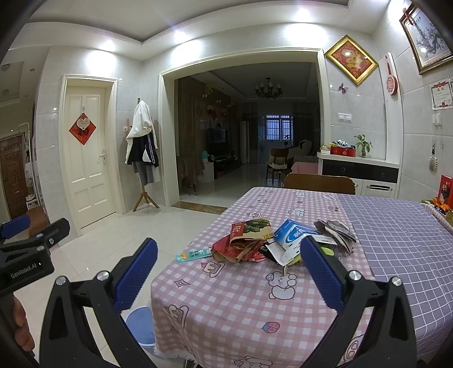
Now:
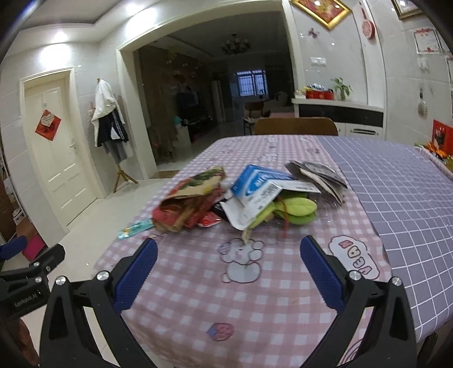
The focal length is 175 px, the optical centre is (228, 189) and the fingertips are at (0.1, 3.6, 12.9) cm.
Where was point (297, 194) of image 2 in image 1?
[321, 244]
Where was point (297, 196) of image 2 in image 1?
[321, 246]
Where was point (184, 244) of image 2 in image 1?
[238, 272]
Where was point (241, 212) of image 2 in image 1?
[283, 253]
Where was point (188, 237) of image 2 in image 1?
[241, 267]
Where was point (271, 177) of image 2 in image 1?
[305, 232]
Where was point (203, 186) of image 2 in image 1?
[262, 233]
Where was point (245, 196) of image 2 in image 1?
[286, 243]
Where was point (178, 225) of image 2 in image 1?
[239, 258]
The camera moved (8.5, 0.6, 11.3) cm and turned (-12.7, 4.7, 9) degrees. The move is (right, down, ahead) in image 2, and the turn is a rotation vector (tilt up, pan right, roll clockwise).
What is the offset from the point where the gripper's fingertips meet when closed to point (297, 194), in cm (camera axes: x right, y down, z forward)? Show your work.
Same point in image 1: (321, 244)
Lens distortion: too large to triangulate
Depth ≈ 26.5 cm
Right of the camera ≈ 11.1 cm
Down from the camera ≈ 0.7 cm
Offset = (right, down, depth) - fingertips = (11.1, 0.7, 26.5) - (0.1, 3.6, 12.9) = (11.0, -2.9, 13.6) cm
Would closing now pinch that exact spot? no
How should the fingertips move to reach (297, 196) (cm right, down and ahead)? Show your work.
Same point in image 1: (321, 246)
Lens distortion: too large to triangulate
Depth ≈ 26.0 cm
Right of the camera ≈ 10.9 cm
Down from the camera ≈ 1.0 cm
Offset = (right, down, depth) - fingertips = (10.9, 1.0, 26.0) - (0.1, 3.6, 12.9) = (10.8, -2.6, 13.1) cm
Would closing now pinch that exact spot? no
